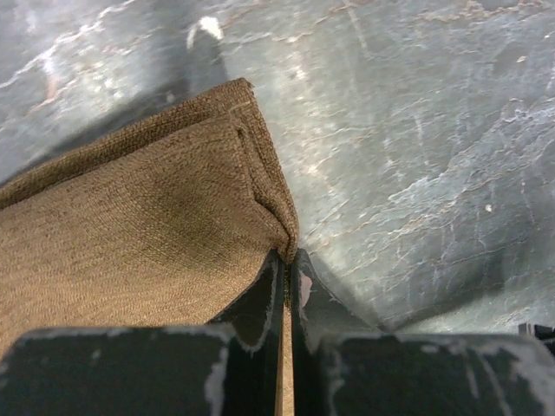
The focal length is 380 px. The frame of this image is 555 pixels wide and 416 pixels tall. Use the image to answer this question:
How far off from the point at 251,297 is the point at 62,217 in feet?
0.270

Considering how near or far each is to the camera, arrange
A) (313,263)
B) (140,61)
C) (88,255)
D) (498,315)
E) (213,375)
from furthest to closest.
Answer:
(498,315) > (313,263) > (88,255) > (140,61) > (213,375)

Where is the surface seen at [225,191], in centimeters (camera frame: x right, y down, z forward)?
(-1.9, -0.6, 13.8)

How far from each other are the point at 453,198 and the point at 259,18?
12.3cm

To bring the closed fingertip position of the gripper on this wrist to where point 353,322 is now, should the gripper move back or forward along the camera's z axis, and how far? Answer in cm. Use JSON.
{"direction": "back", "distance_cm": 7.1}

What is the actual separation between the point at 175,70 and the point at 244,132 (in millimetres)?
30

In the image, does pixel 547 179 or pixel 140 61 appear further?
pixel 547 179

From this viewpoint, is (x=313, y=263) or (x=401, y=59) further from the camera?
(x=313, y=263)

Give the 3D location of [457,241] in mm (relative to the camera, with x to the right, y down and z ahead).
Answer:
(98, 18, 198)

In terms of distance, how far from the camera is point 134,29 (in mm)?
115

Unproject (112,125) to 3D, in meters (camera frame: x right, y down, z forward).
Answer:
(-0.056, -0.028, 0.129)

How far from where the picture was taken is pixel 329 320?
0.259ft

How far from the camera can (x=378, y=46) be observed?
0.132m

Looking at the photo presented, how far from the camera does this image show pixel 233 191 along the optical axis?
138mm

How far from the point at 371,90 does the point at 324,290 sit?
0.082m

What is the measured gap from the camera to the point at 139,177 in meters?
0.132

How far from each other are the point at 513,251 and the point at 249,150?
0.575 feet

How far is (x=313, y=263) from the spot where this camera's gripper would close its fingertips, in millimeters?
39

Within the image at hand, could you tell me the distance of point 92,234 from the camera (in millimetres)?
140

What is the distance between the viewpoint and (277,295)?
0.312 feet

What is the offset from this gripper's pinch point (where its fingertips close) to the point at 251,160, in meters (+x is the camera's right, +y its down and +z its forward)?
(-0.013, -0.036, -0.014)

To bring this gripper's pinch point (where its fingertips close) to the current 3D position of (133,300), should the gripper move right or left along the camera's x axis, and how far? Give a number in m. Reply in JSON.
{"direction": "left", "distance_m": 0.066}

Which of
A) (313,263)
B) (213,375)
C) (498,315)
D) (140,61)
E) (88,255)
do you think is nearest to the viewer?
(213,375)

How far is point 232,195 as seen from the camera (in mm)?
139

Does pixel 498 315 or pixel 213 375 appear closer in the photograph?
pixel 213 375

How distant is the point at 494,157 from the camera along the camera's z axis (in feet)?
0.563

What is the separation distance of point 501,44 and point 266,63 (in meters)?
0.093
